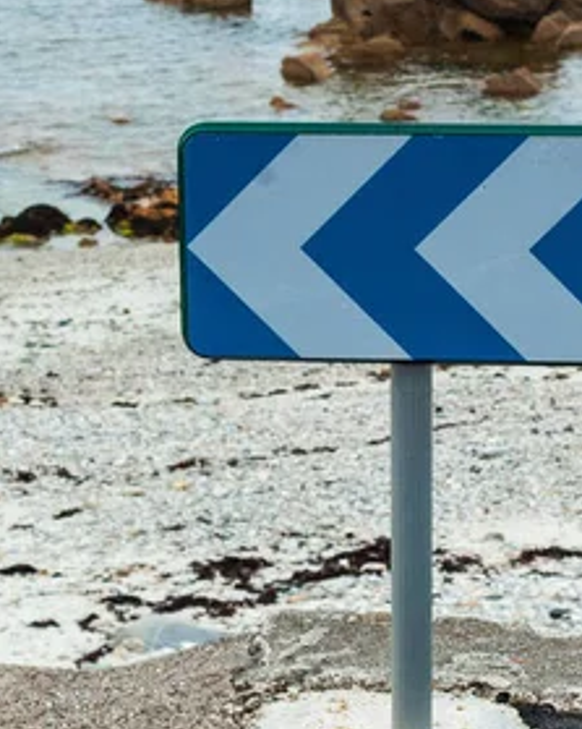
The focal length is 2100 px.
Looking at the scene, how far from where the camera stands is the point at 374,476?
9.62m

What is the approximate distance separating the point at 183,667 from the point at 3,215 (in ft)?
54.5

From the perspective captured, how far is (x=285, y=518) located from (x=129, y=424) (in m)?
2.70

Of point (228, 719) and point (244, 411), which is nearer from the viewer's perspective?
point (228, 719)

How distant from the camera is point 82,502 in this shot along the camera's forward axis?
9569 mm

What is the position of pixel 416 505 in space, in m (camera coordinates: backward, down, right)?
(-4.81, 0.32, 0.29)

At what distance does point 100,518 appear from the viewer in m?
9.20

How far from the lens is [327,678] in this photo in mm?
5415

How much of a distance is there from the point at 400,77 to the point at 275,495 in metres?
22.4

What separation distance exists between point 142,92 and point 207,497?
2128 centimetres

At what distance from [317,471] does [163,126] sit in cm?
1831

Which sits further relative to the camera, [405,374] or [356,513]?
[356,513]

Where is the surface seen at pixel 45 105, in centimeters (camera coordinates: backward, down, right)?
(-2913, -357, -339)

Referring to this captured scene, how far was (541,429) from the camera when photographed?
34.9ft

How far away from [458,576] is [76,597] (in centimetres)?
137

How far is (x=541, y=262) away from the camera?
458cm

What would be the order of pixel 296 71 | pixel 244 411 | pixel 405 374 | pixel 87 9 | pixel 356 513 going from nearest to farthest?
pixel 405 374, pixel 356 513, pixel 244 411, pixel 296 71, pixel 87 9

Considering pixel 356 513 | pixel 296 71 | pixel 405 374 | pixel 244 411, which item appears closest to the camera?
pixel 405 374

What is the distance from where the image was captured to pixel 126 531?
29.2 ft

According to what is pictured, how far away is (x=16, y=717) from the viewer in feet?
17.3

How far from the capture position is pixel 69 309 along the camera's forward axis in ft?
52.1

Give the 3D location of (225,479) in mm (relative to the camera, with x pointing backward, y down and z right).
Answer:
(-9824, 530, -300)

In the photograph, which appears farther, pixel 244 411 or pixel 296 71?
pixel 296 71
